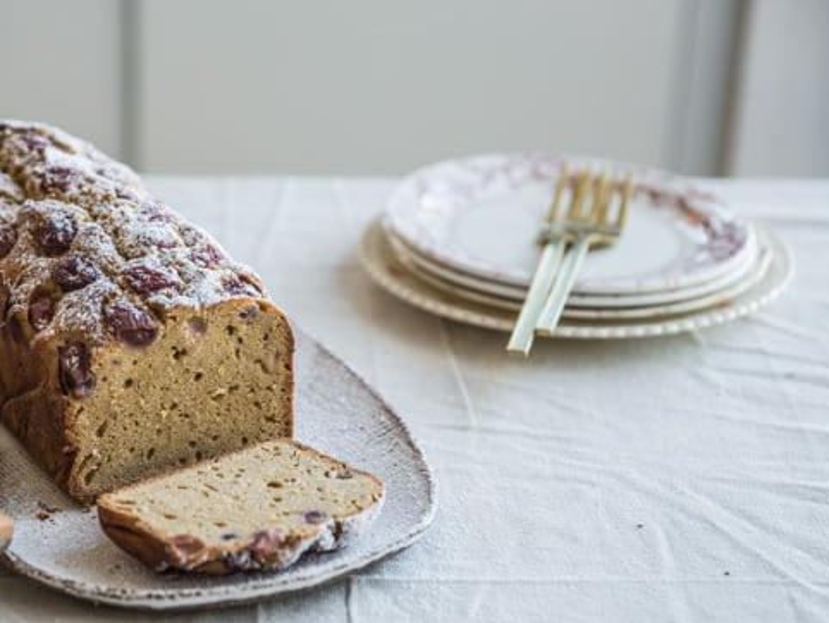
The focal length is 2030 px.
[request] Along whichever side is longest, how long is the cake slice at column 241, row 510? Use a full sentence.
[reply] The length of the cake slice at column 241, row 510 is about 11.5 centimeters.
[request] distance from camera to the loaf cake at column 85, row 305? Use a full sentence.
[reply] The z-distance from the camera to the loaf cake at column 85, row 305 is 87.8 centimeters.
